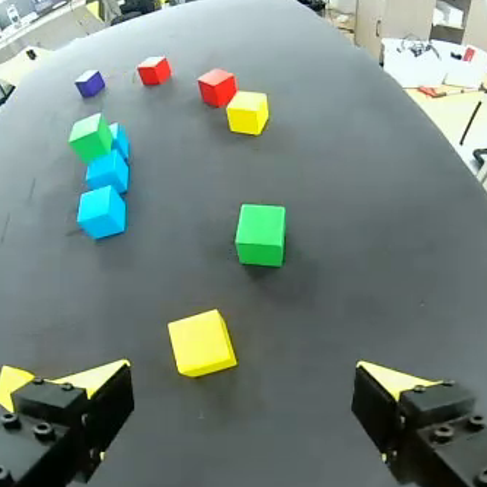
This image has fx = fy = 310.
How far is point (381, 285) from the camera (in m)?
0.197
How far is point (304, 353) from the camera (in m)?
0.183
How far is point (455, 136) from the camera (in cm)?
125.5
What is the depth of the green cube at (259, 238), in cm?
20.8
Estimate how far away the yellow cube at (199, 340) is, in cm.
17.4
